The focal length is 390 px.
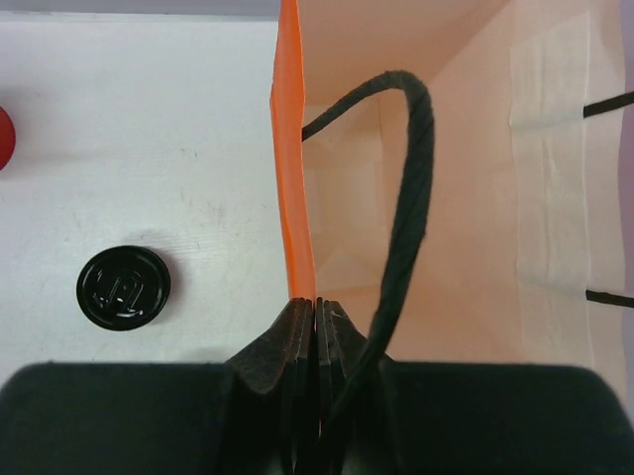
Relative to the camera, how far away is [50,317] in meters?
0.45

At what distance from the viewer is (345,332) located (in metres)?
0.10

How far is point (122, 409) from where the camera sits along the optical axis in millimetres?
30

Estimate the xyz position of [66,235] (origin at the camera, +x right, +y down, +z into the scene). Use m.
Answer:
(-0.293, -0.001, 0.457)

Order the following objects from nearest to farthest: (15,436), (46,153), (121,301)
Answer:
(15,436), (121,301), (46,153)

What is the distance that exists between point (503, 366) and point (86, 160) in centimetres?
53.0

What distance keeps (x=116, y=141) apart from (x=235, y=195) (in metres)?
0.16

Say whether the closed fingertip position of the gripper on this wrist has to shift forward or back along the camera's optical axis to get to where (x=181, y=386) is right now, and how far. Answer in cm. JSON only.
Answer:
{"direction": "back", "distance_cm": 11.8}

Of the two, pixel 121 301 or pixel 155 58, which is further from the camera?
pixel 155 58

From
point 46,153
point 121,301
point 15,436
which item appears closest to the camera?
point 15,436

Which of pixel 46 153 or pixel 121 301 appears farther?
pixel 46 153

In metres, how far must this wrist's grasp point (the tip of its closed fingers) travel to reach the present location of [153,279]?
0.33

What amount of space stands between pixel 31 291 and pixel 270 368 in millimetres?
494

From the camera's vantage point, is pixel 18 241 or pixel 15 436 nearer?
pixel 15 436

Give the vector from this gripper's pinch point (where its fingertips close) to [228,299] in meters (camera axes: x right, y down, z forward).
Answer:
(-0.103, 0.059, 0.329)

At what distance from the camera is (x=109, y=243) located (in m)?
0.46

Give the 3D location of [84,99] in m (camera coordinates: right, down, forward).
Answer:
(-0.279, -0.166, 0.467)

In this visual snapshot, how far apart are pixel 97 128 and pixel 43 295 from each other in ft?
0.68

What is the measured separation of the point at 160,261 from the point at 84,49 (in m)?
0.28

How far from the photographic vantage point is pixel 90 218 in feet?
1.51

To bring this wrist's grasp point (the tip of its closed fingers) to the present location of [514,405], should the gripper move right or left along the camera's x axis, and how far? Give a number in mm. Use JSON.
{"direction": "right", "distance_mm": 18}

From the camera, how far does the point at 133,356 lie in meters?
0.46

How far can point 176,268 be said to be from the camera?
47.1 centimetres

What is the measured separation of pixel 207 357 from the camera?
0.47 metres

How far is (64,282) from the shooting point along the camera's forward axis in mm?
454

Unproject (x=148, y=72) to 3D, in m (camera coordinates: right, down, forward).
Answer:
(-0.206, -0.203, 0.479)

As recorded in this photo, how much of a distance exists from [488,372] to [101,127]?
0.53 metres
